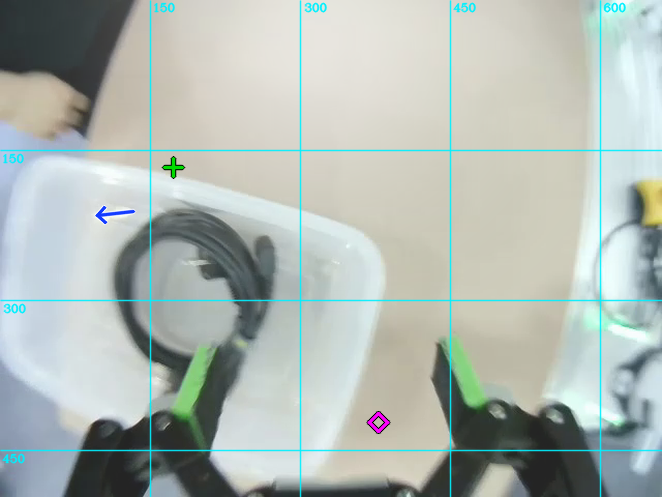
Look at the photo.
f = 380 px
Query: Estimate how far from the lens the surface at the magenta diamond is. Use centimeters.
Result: 38.4
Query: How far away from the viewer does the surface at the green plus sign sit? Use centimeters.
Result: 36.6
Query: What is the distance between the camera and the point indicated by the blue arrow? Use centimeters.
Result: 35.2
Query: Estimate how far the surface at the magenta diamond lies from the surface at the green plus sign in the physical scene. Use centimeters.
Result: 35.4
